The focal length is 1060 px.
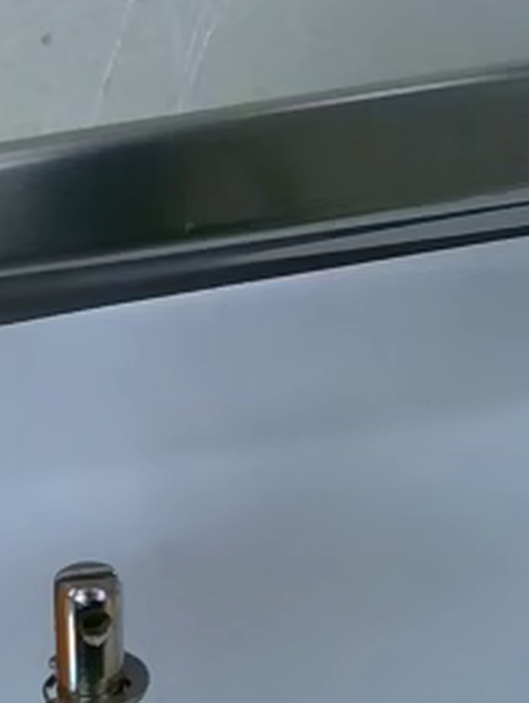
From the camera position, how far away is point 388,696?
0.522ft

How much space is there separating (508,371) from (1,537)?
7.1cm

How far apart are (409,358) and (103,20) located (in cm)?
5.9

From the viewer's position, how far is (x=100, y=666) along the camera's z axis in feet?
0.31

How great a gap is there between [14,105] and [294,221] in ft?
0.13

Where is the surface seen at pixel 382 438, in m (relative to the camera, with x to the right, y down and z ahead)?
(0.015, 0.012, 0.146)

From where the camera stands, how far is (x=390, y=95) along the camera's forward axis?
10.5 cm

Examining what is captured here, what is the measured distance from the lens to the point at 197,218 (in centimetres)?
10.4

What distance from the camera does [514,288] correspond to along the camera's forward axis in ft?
0.47

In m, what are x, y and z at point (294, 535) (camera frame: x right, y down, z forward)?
(0.004, 0.025, 0.148)

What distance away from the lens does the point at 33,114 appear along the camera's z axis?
0.407ft

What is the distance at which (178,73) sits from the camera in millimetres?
127

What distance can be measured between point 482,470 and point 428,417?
12mm

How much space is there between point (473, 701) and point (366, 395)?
0.05 metres

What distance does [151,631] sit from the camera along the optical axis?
14.7 centimetres

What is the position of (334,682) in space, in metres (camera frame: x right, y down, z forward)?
(0.010, 0.048, 0.156)

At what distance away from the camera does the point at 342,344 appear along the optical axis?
0.14 m
